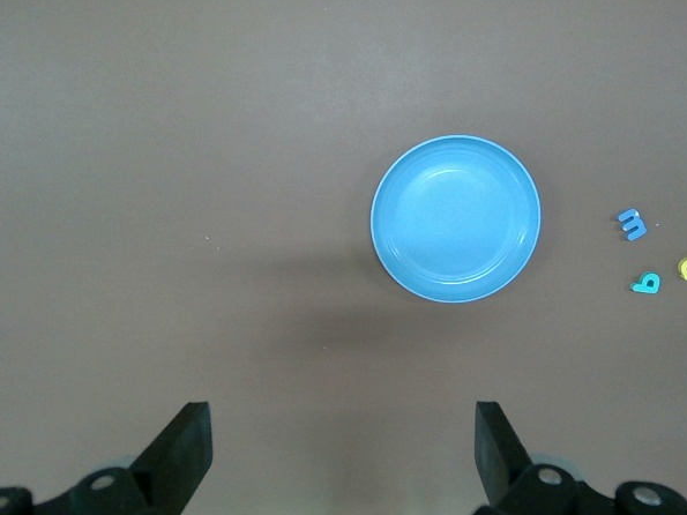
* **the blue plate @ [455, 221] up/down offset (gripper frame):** 5.5 cm up
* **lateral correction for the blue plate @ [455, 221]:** Right
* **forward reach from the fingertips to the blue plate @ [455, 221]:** 37.7 cm
